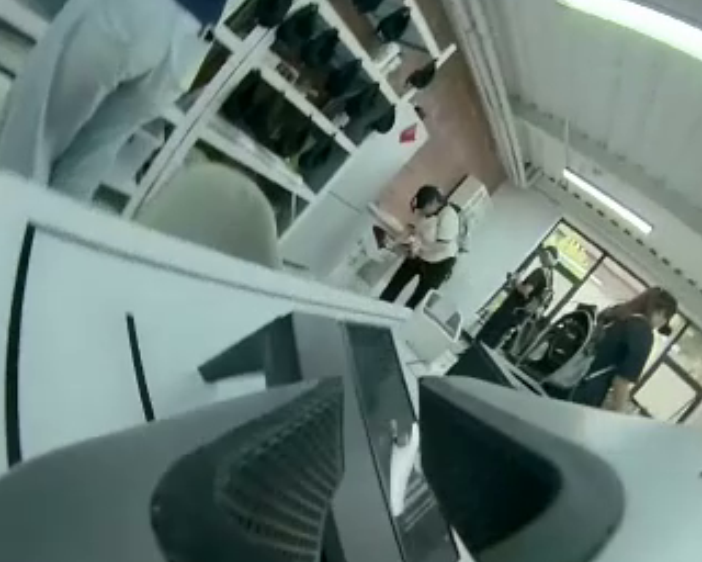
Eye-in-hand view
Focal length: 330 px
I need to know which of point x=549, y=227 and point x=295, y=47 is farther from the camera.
point x=549, y=227
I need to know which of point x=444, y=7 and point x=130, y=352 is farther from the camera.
point x=444, y=7
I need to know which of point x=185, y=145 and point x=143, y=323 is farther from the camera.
point x=185, y=145
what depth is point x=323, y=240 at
2.86 meters
